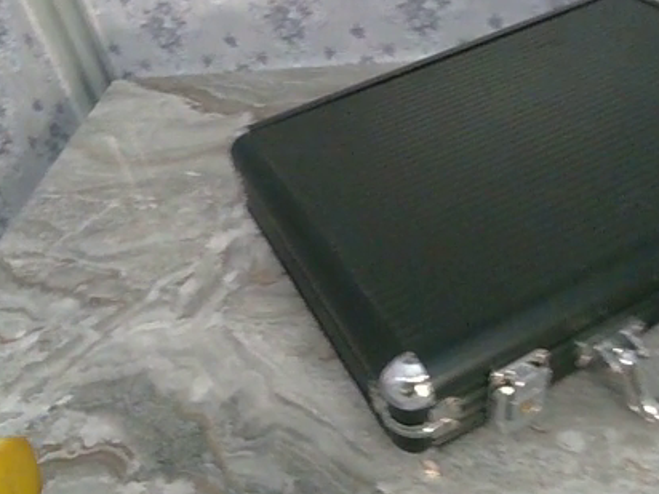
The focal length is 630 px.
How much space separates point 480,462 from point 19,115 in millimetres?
457

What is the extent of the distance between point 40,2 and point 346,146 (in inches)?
14.11

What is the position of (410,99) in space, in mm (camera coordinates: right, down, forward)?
(46, -84, 357)

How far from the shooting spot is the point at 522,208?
0.283 m

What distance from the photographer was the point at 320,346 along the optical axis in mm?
326

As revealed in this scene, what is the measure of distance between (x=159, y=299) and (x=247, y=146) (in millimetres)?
104

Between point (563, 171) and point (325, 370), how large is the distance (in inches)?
5.93

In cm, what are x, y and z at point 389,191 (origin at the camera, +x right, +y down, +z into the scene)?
(2.9, -2.7, 30.5)

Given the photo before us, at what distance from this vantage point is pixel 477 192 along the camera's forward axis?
295mm

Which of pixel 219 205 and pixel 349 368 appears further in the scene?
pixel 219 205

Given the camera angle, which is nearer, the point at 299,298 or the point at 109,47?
the point at 299,298

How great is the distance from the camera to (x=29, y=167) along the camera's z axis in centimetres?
53.4

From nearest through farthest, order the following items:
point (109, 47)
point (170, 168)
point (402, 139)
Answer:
point (402, 139) < point (170, 168) < point (109, 47)

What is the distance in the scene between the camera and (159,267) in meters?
0.388

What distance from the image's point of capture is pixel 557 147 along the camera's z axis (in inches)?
12.17

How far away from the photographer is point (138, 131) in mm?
505

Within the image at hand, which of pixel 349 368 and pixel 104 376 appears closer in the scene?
pixel 349 368

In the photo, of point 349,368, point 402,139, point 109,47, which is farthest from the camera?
point 109,47

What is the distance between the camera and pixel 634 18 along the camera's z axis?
0.388m

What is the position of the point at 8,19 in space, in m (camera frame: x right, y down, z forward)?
(-0.262, -0.185, 0.508)

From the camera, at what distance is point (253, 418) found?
0.993 feet

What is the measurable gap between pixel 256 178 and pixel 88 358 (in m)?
0.135
